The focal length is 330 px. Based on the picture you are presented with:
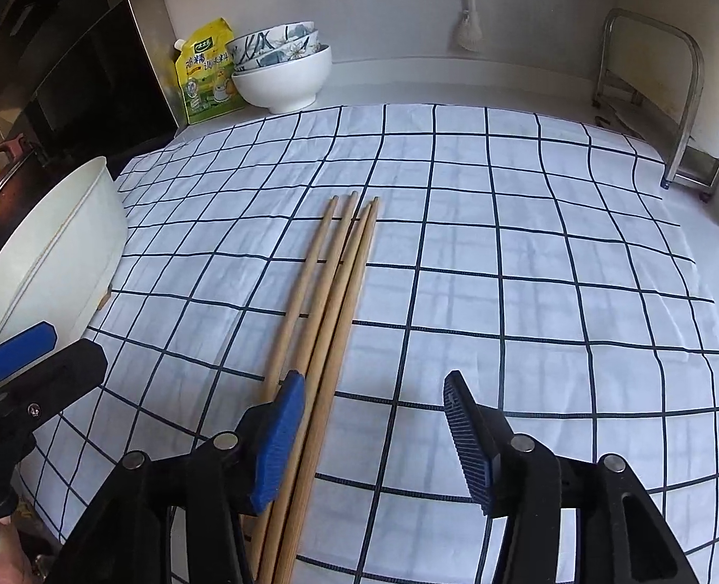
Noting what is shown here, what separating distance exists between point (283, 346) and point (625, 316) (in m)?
0.19

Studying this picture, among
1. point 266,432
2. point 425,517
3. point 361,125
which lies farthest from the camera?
point 361,125

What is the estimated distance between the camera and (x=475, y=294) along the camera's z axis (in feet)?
0.54

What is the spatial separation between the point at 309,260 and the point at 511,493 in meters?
0.16

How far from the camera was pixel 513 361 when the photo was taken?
0.450 feet

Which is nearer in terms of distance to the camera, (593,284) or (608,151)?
(593,284)

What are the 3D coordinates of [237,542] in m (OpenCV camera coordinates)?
(-0.024, 0.048, 0.046)

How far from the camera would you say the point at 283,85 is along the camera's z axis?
0.33m

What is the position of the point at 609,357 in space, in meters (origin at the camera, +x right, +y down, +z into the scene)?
(0.126, 0.032, 0.125)

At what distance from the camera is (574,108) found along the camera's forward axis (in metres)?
0.31

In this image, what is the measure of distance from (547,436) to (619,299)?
0.10 m

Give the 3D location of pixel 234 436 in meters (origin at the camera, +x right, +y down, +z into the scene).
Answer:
(-0.034, 0.038, 0.076)

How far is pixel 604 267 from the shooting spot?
0.515ft

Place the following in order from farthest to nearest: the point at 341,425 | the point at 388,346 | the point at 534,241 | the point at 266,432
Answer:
the point at 534,241
the point at 388,346
the point at 341,425
the point at 266,432

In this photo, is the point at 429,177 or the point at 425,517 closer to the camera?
the point at 425,517

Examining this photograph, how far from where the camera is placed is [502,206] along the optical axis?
202mm

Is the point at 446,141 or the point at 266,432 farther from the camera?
the point at 446,141

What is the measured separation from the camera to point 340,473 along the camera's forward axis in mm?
120

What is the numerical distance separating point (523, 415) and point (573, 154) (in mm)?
229

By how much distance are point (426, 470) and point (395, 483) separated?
0.045 feet

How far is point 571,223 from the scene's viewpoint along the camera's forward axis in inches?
7.21

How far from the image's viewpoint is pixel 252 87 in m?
0.33

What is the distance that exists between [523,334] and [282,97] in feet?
1.25
